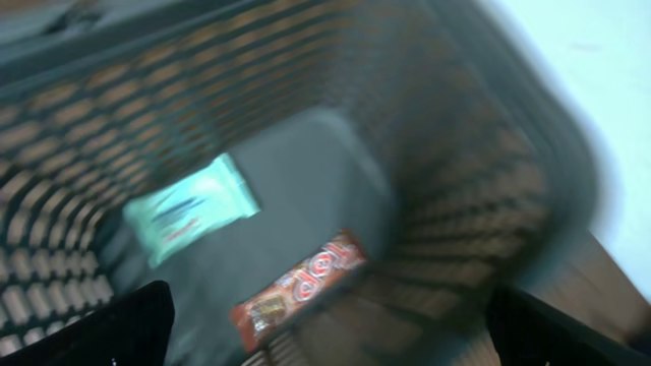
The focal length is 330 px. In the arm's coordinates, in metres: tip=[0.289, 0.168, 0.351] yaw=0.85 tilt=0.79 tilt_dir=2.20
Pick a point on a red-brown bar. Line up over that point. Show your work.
Red-brown bar: at (300, 290)
Spot straight below the gripper: (267, 290)
Error right in the image ≈ 0.039 m
Error up in the image ≈ 0.001 m
Image right, in the arm's axes = (cos(yaw), sin(yaw)) = (cos(0.85), sin(0.85)) = (0.660, 0.751)
Image up, in the arm's axes = (-sin(yaw), cos(yaw)) = (-0.751, 0.660)
Move = error right · image right + error up · image up = 0.039 · (0.660, 0.751) + 0.001 · (-0.751, 0.660) = (0.025, 0.030) m
Goal = tip + move = (0.289, 0.168) + (0.025, 0.030) = (0.314, 0.198) m
Distance to move = √(0.025² + 0.030²) = 0.039 m
Lined up before moving (within 0.02 m)? 0.039 ≥ 0.02, so no
